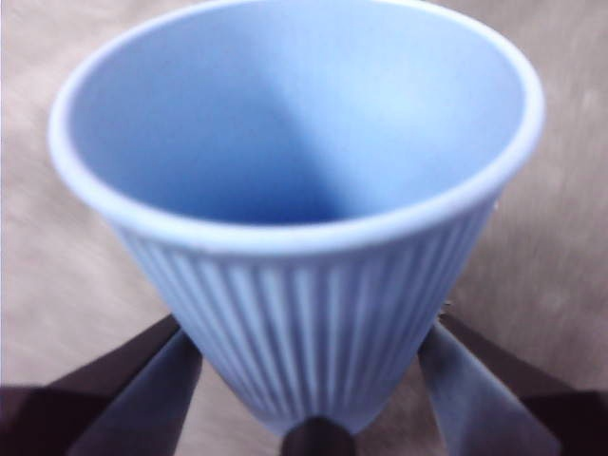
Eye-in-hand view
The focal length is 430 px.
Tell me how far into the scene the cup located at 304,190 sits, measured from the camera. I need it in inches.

~4.9 inches.

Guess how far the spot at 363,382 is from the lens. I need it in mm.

~87 millimetres.

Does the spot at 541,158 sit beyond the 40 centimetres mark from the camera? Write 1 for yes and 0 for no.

0

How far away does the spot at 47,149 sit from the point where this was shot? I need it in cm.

~30.9 centimetres.

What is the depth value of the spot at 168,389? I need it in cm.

~10.0 centimetres.

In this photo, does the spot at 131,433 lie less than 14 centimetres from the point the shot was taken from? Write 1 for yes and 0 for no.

1

